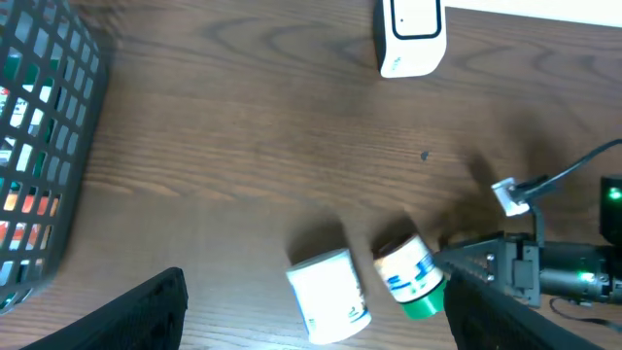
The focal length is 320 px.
**Question:** Side of the grey basket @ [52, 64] with respect to the end effector: left or right?
**Answer:** Left.

**Question:** Which one, up or down in the camera frame, makes the tool point straight at the grey basket?
**Answer:** Up.

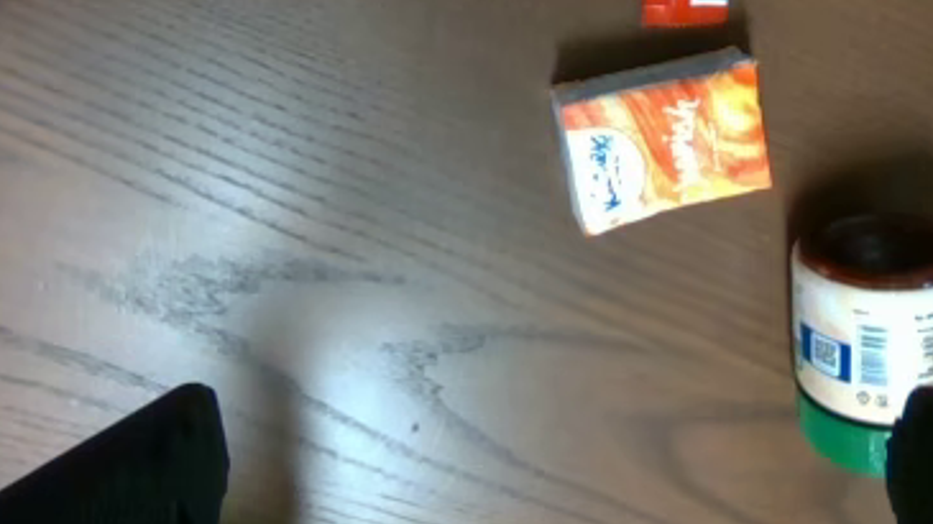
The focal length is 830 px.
**Question:** Side of the orange packet with respect to the end effector: left or right?
**Answer:** Right.

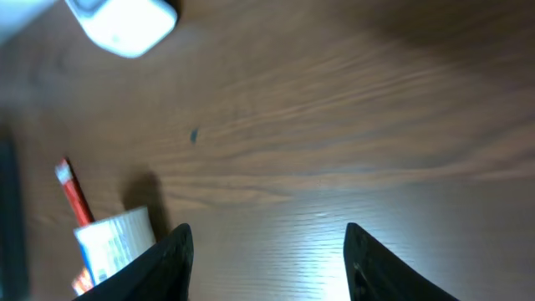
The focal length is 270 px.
**Question:** Side of the white bottle @ [125, 24] with respect to the end effector: left or right?
**Answer:** Left.

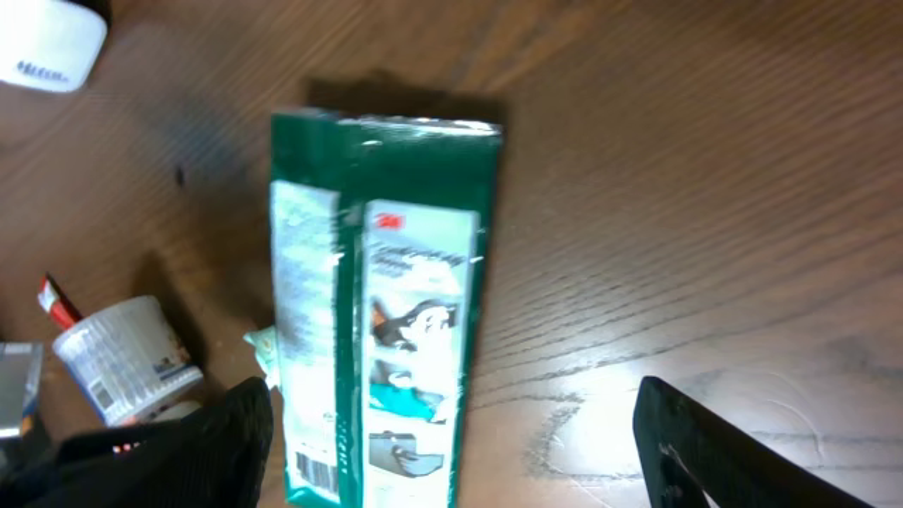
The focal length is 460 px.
**Question:** Side of the packet @ [384, 184] with respect to the end effector: left or right?
**Answer:** Left.

